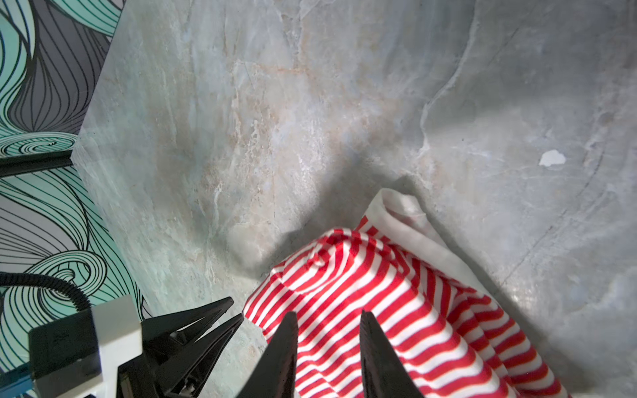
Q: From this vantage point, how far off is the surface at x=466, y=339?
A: From the viewpoint of this photo, the surface at x=466, y=339 is 12.5 centimeters away.
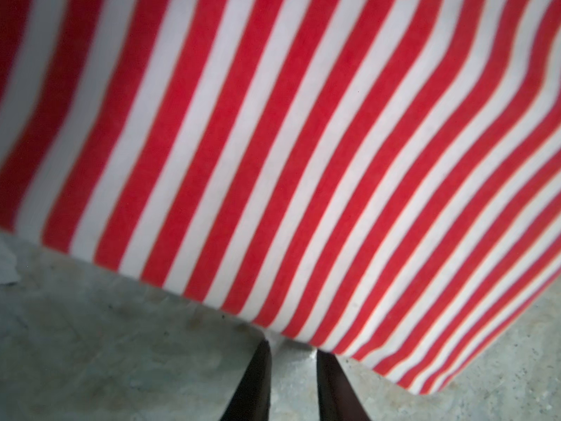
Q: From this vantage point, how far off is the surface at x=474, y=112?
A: From the viewpoint of this photo, the surface at x=474, y=112 is 6.0 centimeters away.
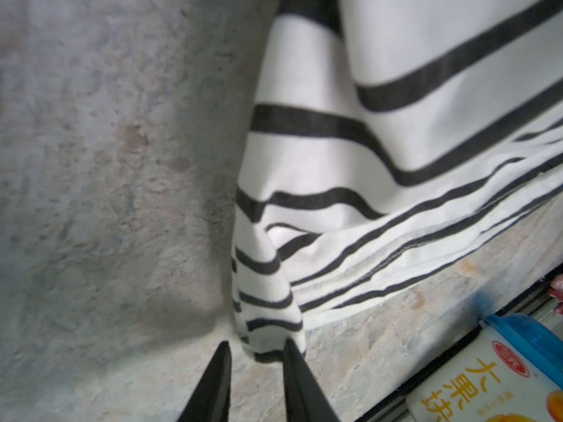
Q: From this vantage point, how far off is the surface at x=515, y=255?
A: From the viewpoint of this photo, the surface at x=515, y=255 is 20.5 centimeters away.
